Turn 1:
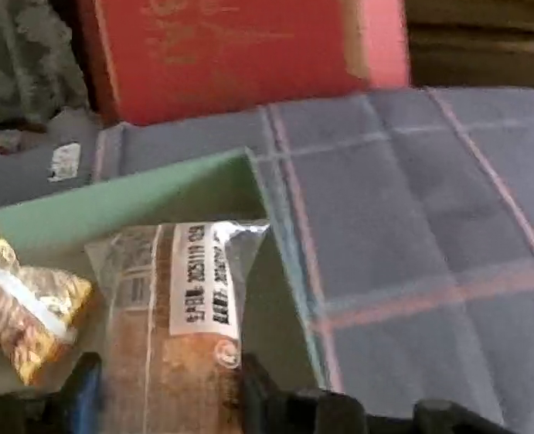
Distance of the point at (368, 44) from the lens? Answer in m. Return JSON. {"value_m": 0.554}
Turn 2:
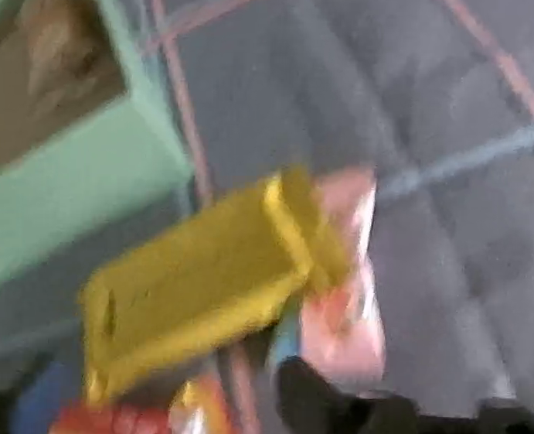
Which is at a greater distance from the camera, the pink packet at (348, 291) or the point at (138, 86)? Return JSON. {"value": "point at (138, 86)"}
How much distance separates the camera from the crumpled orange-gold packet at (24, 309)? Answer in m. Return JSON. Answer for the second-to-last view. {"value_m": 0.324}
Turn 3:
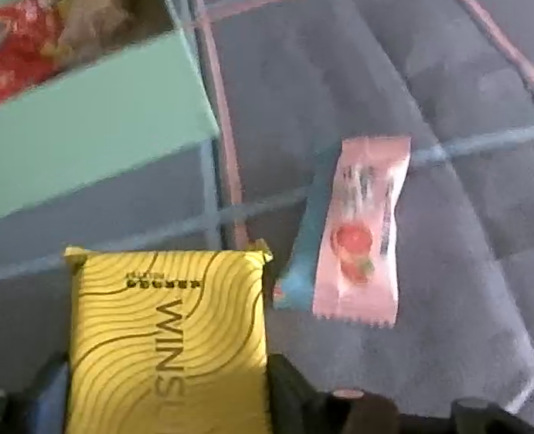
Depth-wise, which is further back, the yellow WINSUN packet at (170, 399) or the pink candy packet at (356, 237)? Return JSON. {"value": "pink candy packet"}
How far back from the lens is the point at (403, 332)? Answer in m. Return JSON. {"value_m": 0.179}
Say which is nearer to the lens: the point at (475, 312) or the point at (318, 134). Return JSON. {"value": "point at (475, 312)"}
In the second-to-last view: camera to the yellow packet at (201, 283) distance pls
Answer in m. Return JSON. {"value_m": 0.203}
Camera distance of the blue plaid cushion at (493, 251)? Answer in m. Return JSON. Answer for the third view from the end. {"value_m": 0.359}
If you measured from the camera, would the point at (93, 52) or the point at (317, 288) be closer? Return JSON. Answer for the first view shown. {"value": "point at (317, 288)"}
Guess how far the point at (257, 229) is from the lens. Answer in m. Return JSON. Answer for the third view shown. {"value_m": 0.222}
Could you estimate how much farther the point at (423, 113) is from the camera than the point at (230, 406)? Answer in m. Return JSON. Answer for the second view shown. {"value_m": 0.042}
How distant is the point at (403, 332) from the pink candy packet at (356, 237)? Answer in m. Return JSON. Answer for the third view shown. {"value_m": 0.036}
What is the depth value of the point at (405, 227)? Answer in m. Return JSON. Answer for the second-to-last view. {"value_m": 0.213}
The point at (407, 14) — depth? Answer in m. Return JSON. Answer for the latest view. {"value_m": 0.297}
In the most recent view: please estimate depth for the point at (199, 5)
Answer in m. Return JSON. {"value_m": 0.355}
